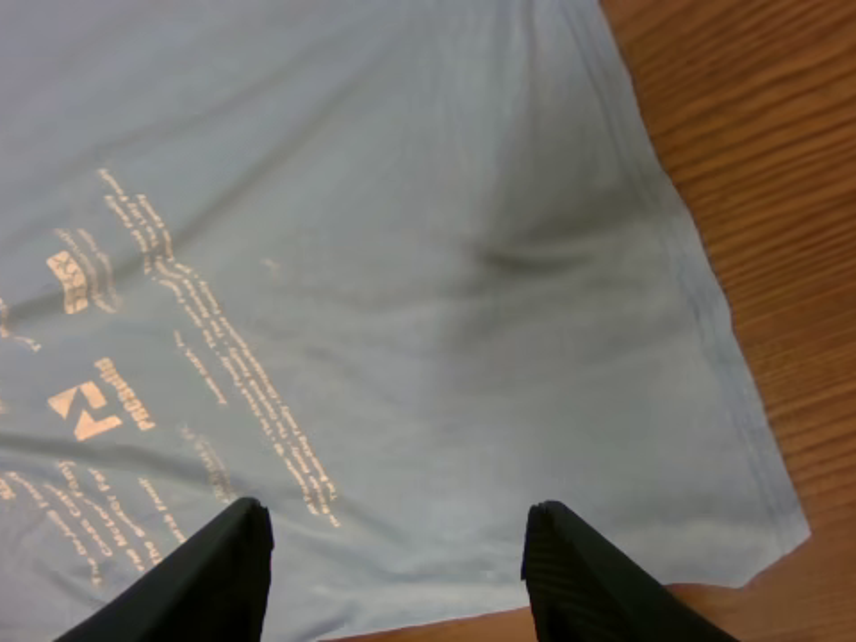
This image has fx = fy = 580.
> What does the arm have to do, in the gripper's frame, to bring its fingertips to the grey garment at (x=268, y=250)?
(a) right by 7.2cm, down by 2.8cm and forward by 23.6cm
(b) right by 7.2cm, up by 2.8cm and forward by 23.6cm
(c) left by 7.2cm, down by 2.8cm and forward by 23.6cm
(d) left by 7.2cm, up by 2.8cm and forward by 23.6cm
(c) left by 7.2cm, down by 2.8cm and forward by 23.6cm
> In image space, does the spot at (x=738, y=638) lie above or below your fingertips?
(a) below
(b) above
(a) below
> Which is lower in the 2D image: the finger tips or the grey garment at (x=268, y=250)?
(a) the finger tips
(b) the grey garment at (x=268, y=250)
(a) the finger tips
